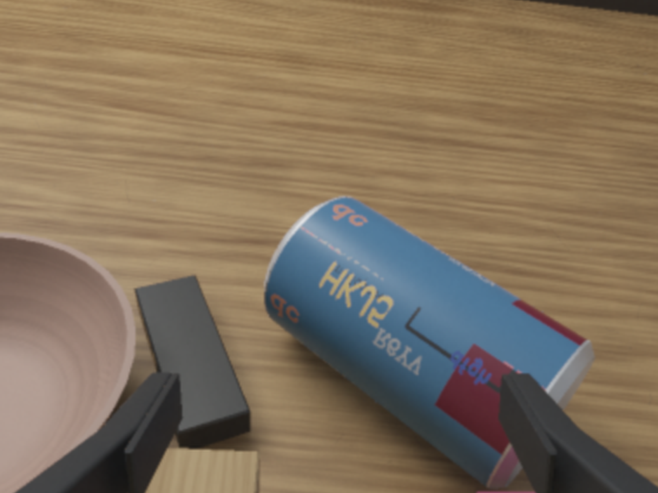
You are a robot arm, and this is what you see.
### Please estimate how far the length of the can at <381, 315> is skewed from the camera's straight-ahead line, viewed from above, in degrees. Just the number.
52

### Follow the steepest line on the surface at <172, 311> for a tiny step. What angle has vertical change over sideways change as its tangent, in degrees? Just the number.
0

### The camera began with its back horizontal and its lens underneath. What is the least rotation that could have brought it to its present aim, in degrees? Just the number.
49

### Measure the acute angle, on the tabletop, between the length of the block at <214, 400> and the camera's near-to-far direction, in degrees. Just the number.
28

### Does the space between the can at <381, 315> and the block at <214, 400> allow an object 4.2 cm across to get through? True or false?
false

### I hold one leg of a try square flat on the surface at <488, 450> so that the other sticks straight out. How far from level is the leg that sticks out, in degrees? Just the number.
13

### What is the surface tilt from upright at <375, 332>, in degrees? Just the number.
34

